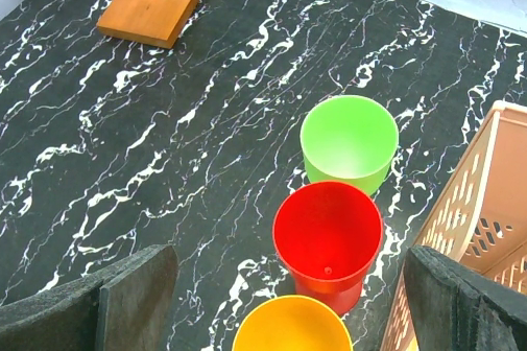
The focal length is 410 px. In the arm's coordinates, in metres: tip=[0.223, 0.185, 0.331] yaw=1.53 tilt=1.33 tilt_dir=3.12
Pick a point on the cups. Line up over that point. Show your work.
Cups: at (327, 232)
Spot straight below the gripper: (313, 343)
Gap right in the picture ≈ 0.016 m
Gap up in the picture ≈ 0.097 m
Picture right, in the arm's axes = (cos(yaw), sin(yaw)) = (cos(1.53), sin(1.53)) = (0.041, 0.999)
Picture up, in the arm's axes = (-sin(yaw), cos(yaw)) = (-0.999, 0.041)
Move = gap right × picture right + gap up × picture up = 0.016 × (0.041, 0.999) + 0.097 × (-0.999, 0.041) = (-0.096, 0.020) m
Goal = tip + move = (0.223, 0.185) + (-0.096, 0.020) = (0.127, 0.205) m
Distance to move = √((-0.096)² + 0.020²) = 0.098 m
Lined up already (within 0.02 m)? 0.098 ≥ 0.02, so no
